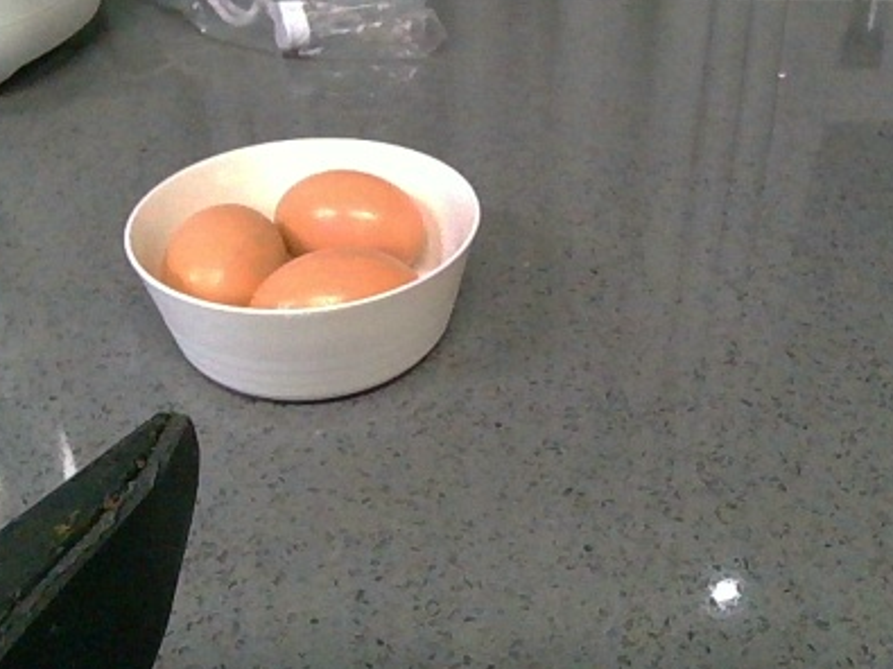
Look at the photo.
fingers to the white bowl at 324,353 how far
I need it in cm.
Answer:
About 18.2 cm.
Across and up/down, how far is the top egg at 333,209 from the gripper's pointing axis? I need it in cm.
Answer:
Left: 6.0 cm, then down: 8.5 cm.
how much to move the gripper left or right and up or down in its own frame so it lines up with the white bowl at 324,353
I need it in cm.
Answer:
Left: 5.4 cm, then down: 9.7 cm.
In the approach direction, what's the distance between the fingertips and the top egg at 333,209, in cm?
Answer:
About 21.6 cm.
